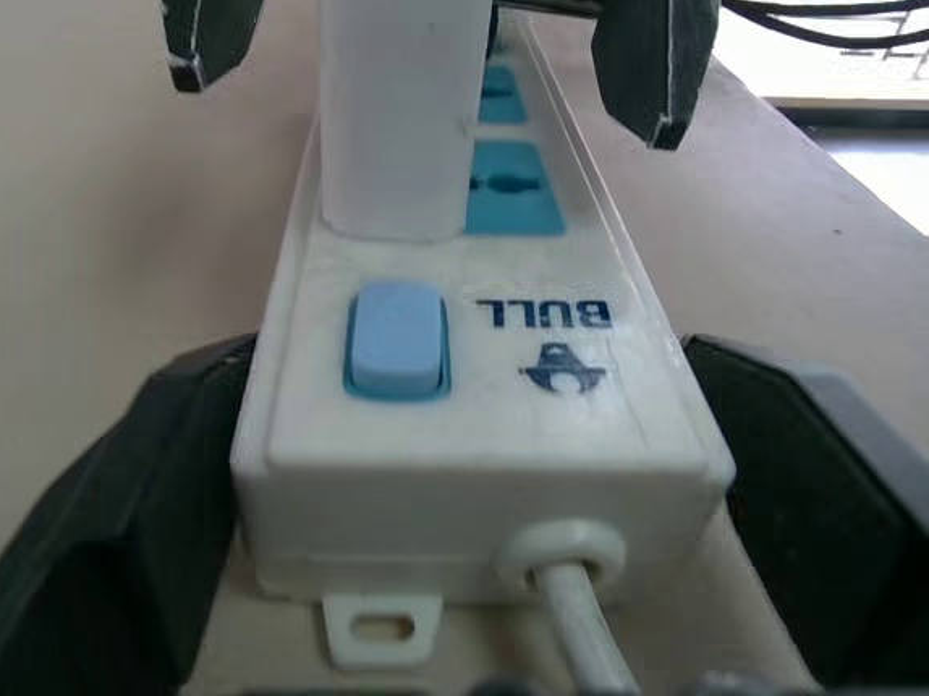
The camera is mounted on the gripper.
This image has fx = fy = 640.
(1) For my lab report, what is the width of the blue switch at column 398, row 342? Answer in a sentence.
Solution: The real-world width of the blue switch at column 398, row 342 is close to 0.5 inches.
